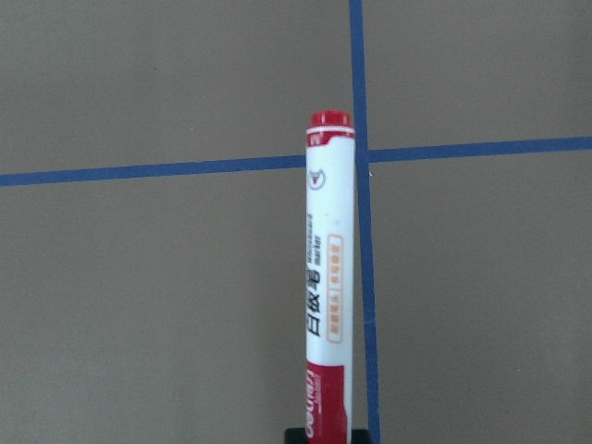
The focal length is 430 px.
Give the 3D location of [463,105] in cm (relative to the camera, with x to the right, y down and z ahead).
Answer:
(13.2, -9.3, 33.8)

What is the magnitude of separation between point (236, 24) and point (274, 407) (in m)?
0.325

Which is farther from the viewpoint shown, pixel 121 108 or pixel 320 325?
pixel 121 108

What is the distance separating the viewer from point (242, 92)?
1.147ft

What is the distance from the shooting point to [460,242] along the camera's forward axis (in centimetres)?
35.0

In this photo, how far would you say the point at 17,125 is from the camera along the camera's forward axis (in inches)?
14.48

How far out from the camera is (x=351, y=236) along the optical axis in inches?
5.11

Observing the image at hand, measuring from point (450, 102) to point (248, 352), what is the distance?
26.7 centimetres

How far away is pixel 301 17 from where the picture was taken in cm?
33.9

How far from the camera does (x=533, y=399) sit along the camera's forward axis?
0.359 meters

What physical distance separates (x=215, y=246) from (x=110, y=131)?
131 millimetres

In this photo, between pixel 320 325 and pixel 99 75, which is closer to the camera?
pixel 320 325

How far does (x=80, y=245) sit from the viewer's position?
1.233 ft

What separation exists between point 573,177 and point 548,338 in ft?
0.434

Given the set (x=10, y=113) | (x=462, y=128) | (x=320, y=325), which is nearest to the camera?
(x=320, y=325)

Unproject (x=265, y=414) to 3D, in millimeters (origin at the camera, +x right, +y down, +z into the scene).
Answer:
(-27, 169, 379)

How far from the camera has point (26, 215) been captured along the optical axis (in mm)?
377

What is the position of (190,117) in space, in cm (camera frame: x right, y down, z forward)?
(-8.8, -8.8, 35.5)

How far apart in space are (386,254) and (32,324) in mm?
322

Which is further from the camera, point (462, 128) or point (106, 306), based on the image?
point (106, 306)

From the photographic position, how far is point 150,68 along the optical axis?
0.353 meters

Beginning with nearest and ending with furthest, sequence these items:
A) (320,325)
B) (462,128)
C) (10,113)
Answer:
(320,325), (462,128), (10,113)

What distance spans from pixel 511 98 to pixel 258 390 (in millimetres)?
320
